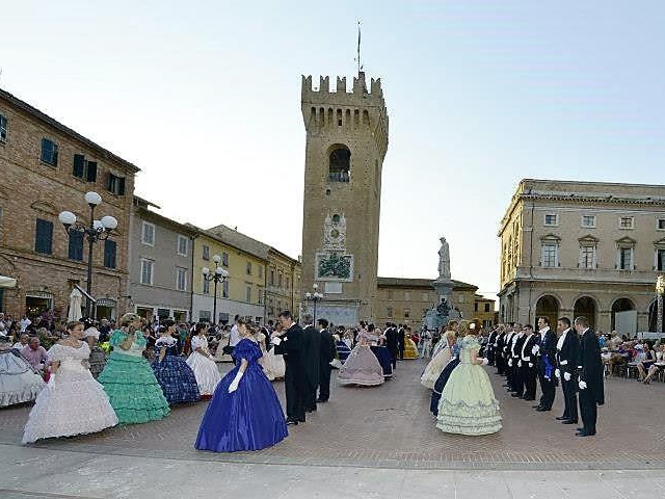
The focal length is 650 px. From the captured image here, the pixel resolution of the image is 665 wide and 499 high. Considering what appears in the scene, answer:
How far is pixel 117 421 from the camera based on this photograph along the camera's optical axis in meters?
9.99

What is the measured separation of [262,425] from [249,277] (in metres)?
49.3

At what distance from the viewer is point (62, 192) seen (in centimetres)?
2826

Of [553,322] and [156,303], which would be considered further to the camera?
[553,322]

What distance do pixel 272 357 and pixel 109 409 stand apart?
354 inches

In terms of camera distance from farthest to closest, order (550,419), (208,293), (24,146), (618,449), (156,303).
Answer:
(208,293) > (156,303) > (24,146) > (550,419) > (618,449)

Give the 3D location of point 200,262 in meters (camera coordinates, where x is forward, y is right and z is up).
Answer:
(45.07, -9.18, -0.90)

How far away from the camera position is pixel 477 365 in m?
10.8

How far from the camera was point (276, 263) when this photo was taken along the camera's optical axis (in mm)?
68536

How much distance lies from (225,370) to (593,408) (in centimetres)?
1387

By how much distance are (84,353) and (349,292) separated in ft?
137

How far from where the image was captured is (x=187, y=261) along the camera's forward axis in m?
43.0

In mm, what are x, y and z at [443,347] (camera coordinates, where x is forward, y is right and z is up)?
(16064, 2713, -2409)

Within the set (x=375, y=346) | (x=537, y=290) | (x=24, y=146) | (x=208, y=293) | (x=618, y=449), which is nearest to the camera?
(x=618, y=449)

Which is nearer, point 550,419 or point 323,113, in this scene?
point 550,419

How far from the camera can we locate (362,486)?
7139 mm

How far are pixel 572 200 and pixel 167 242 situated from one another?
116 feet

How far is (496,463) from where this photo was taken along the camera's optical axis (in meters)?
8.32

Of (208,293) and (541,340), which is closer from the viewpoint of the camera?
(541,340)

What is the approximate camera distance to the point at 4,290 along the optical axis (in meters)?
24.2

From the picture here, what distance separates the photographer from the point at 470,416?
10241mm

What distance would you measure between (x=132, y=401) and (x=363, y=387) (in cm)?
839

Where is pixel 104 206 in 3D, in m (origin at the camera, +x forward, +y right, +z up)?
(31.75, -11.16, 2.11)
